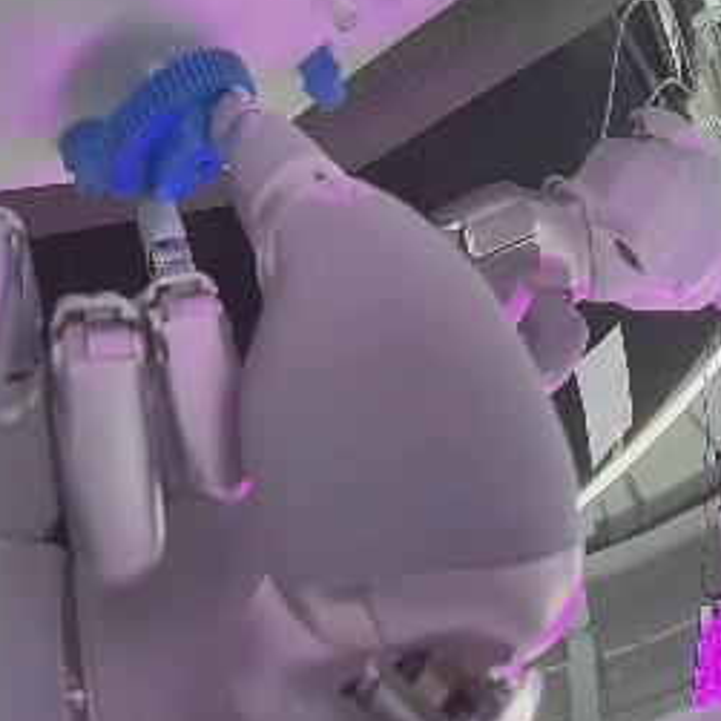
In this image, the depth of the point at column 214, row 1 is roughly 3.7 inches.
Looking through the camera, the point at column 512, row 99 is about 23.5 inches away.
Comparing the point at column 518, row 38 and the point at column 596, row 532, the smaller distance from the camera belongs to the point at column 518, row 38.
The 3D distance between the point at column 596, row 532 and the point at column 512, row 99 comes to 108.0 inches.
Measured in 3D, the distance from the point at column 518, row 38 to the point at column 458, row 73 is 3.0 inches.
The range from the camera to the point at column 458, row 73 is 14.2 inches.
Between the point at column 403, row 15 and the point at column 598, row 438, the one that lies farther from the camera is the point at column 598, row 438.
